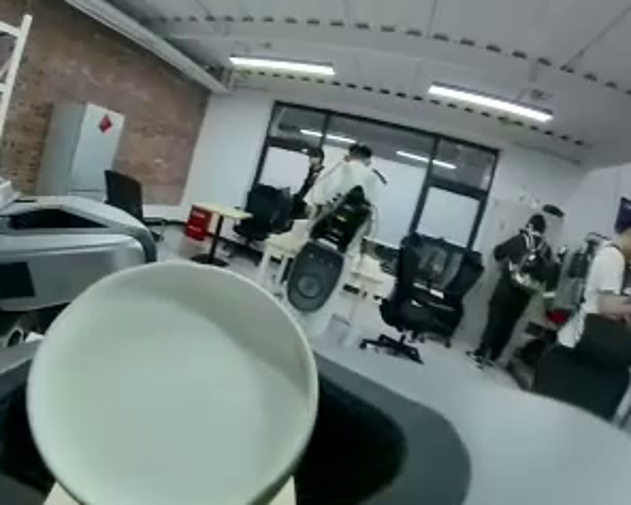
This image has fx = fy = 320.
Quick one: depth of the spot at (331, 58)?
1. 2.05m
2. 3.80m
Answer:
2
Could you work out the distance between the spot at (312, 271) and the spot at (331, 58)?
1. 4.88m
2. 2.92m
3. 8.18m
4. 13.70m
Answer:
2
Any idea how far the spot at (154, 190) is from the spot at (365, 111)?
1. 3.53m
2. 11.85m
3. 6.47m
Answer:
1
Measure the spot at (201, 137) to the spot at (256, 99), straight line.
1. 1.22m
2. 2.14m
Answer:
1
Where along the depth axis is the spot at (256, 99), counting from the camera?
1. 2.45m
2. 5.04m
Answer:
2
Tell me the distance between the camera and the spot at (154, 190).
1. 7.28m
2. 4.55m
Answer:
2
